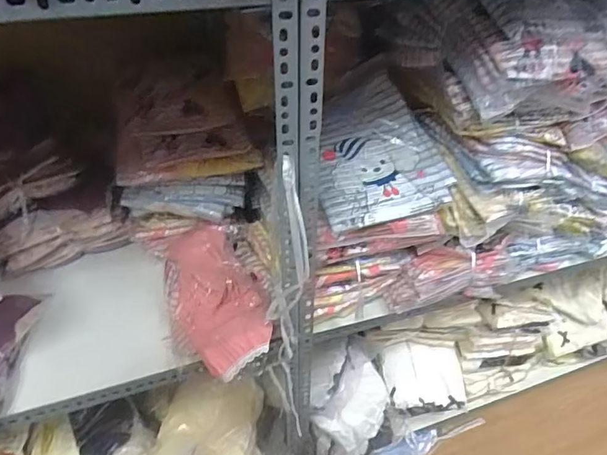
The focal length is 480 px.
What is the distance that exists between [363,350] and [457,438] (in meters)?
0.514

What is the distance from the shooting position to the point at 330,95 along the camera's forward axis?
0.915 m

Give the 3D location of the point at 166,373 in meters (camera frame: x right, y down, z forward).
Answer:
(-0.240, 0.257, 0.862)

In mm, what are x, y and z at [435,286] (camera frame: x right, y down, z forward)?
(253, 113, 914)

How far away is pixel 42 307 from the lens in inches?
37.27

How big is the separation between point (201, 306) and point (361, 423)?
0.574m

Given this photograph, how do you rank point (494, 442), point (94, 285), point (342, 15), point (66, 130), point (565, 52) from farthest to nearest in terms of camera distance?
point (494, 442)
point (66, 130)
point (94, 285)
point (342, 15)
point (565, 52)

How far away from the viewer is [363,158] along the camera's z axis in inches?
33.21

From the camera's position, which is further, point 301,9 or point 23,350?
point 23,350

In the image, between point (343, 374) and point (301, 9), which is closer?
point (301, 9)

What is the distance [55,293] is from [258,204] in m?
0.449

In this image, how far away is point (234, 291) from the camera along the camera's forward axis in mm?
896

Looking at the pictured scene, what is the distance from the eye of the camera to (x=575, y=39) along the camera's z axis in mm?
743

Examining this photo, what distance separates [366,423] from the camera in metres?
1.203

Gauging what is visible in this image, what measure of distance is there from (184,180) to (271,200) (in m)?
0.176

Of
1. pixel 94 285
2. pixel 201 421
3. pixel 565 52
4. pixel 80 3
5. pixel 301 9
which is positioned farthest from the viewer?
pixel 201 421

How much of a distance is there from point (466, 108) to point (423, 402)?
85.1 centimetres

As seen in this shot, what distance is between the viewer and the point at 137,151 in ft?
3.018

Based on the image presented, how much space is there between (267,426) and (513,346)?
76.3cm

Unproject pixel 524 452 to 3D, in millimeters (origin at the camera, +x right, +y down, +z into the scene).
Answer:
(704, 715, 1511)

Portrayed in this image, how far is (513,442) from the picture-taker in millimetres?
1532

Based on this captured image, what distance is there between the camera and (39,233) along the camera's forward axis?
1013 mm

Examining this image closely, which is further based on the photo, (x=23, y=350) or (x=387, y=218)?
(x=23, y=350)
